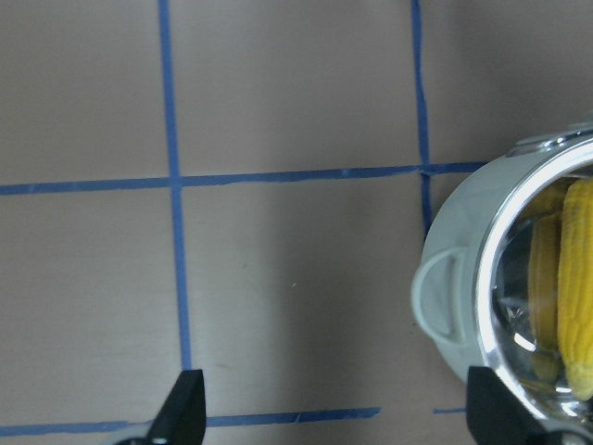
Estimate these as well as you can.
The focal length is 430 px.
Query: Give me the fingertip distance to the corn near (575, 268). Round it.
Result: 11 in
